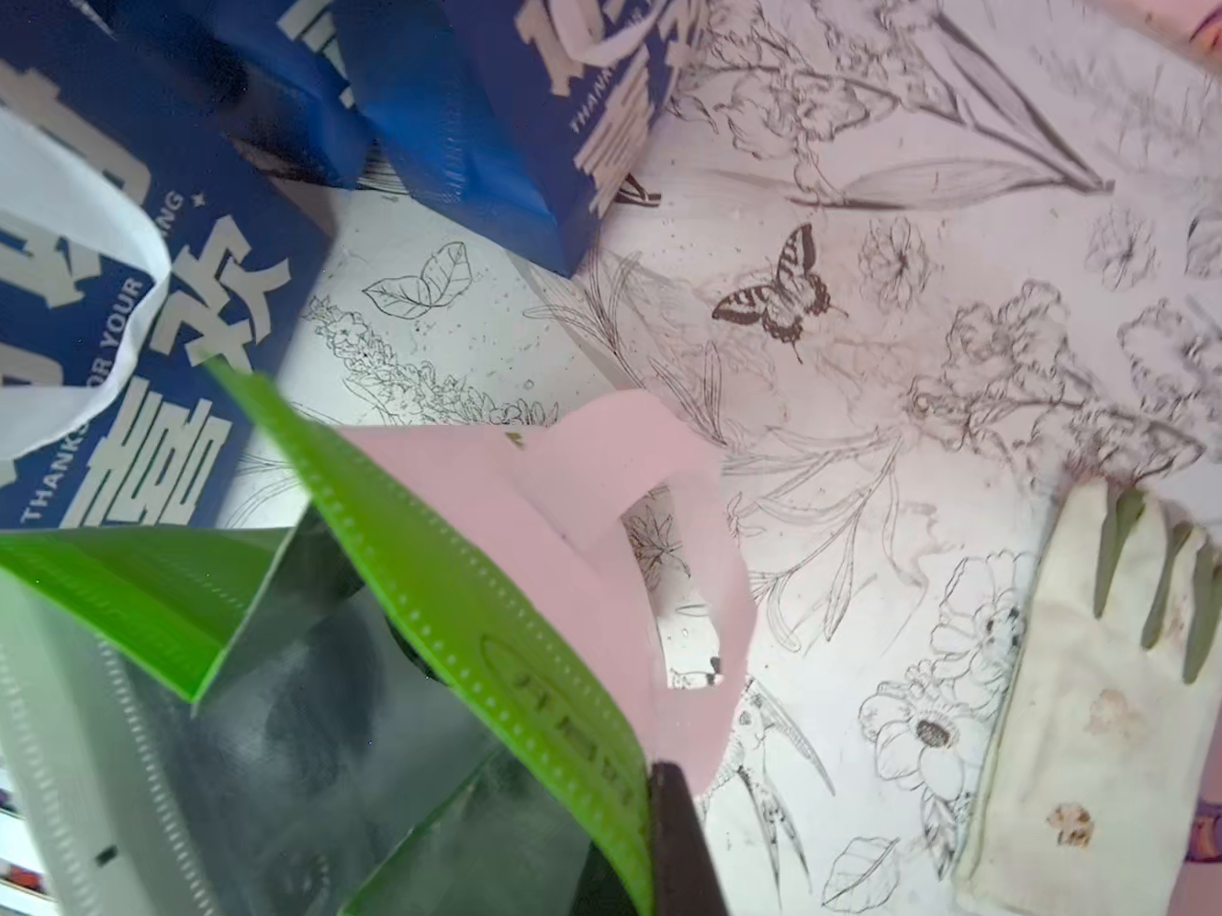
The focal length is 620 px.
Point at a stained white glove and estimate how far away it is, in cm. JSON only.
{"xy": [1073, 854], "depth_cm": 39.4}
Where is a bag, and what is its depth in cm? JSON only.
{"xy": [516, 81], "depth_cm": 24.3}
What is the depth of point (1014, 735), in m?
0.390
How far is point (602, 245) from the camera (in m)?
0.402
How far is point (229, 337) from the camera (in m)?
0.310
